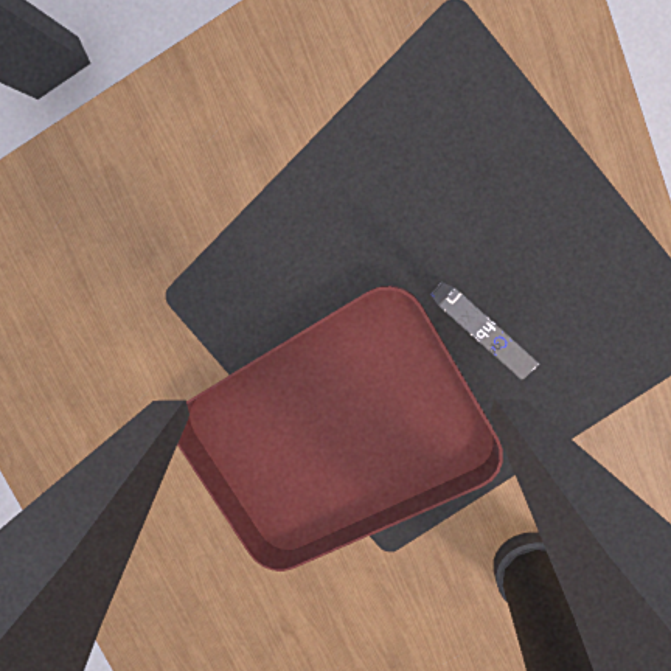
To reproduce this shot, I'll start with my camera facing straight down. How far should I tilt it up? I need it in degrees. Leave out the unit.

15

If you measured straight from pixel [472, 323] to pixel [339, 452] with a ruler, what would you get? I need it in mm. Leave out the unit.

235

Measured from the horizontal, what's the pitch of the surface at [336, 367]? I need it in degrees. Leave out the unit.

0

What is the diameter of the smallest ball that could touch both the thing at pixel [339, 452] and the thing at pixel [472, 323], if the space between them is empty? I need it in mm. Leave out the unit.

13

